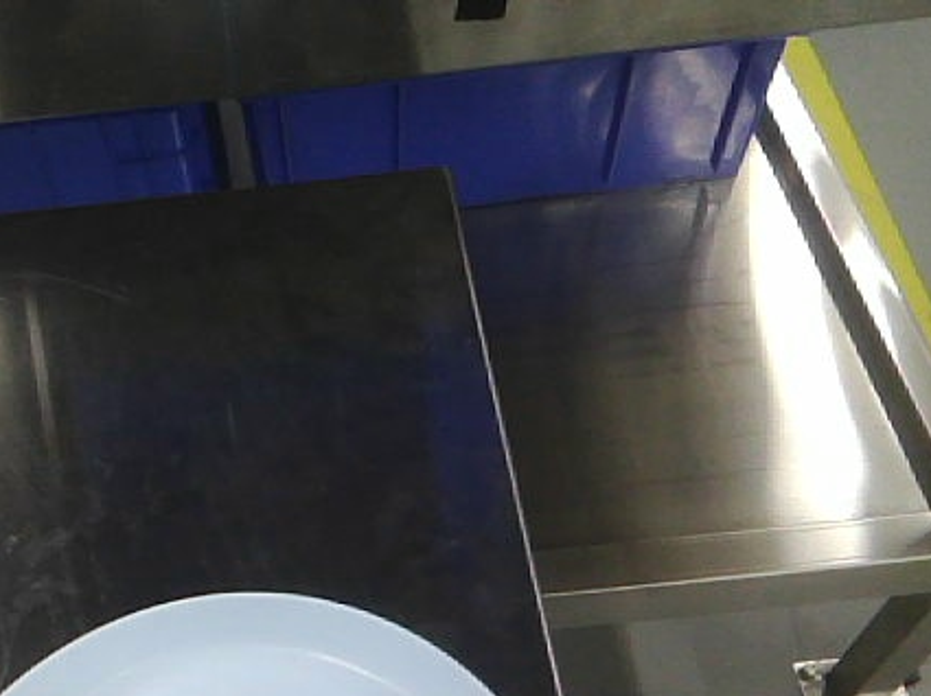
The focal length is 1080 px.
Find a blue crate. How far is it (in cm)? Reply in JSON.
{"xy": [610, 121], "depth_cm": 93.7}
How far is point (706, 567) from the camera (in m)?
0.796
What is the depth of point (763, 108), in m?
1.023
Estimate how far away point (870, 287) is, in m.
0.900
